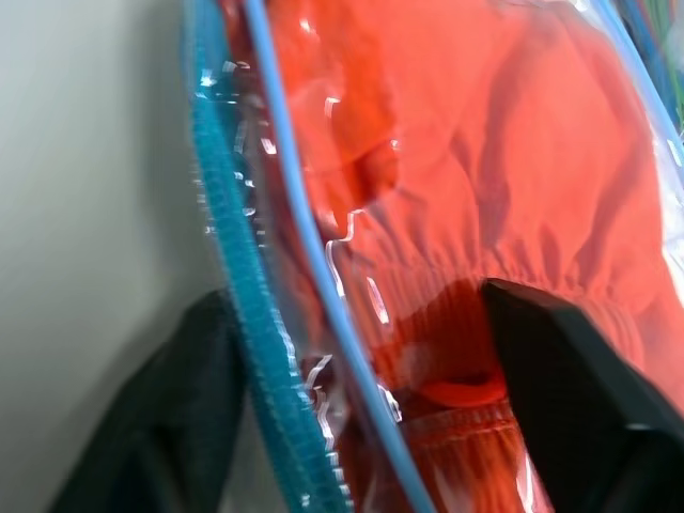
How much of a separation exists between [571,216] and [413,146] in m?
0.06

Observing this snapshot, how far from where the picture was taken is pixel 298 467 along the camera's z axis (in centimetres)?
7.4

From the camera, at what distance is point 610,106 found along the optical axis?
14.3 cm

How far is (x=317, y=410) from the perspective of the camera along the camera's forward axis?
8.1 cm

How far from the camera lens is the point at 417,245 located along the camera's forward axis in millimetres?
99

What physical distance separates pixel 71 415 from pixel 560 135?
14.5 centimetres

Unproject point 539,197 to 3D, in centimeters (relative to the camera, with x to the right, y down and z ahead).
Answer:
(5.7, -1.7, 11.9)

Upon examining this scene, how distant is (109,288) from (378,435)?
0.07 metres

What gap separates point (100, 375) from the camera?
0.280 feet

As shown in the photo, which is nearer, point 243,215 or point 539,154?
point 243,215

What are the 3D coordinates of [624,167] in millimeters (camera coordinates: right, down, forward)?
(94, -29, 138)

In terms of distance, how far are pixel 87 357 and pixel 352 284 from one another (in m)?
0.06

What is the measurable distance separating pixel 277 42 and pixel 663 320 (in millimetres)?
132

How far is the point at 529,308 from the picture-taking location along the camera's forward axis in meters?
0.08

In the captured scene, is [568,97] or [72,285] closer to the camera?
[72,285]

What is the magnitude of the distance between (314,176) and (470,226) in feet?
0.14

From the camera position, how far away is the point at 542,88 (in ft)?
0.43

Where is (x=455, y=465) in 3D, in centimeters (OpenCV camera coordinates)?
(2.4, 4.3, 8.7)

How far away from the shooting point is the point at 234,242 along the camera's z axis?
0.264 feet

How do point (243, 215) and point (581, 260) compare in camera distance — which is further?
point (581, 260)

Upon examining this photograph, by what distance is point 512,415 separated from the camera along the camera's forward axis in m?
0.09
